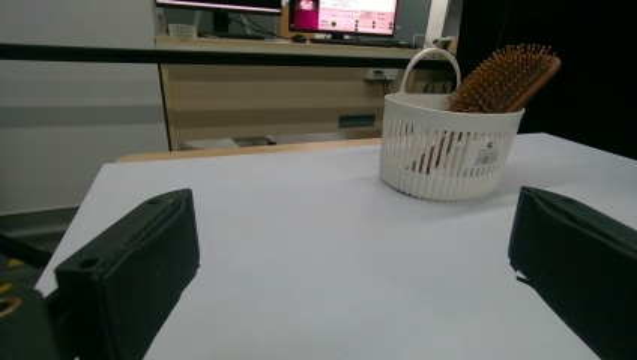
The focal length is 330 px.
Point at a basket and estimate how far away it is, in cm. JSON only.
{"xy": [445, 147], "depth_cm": 33.4}
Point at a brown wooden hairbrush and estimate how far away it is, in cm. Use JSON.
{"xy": [507, 78], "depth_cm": 38.3}
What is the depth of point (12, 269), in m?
1.149
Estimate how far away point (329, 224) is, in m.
0.310
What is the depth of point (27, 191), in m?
1.261
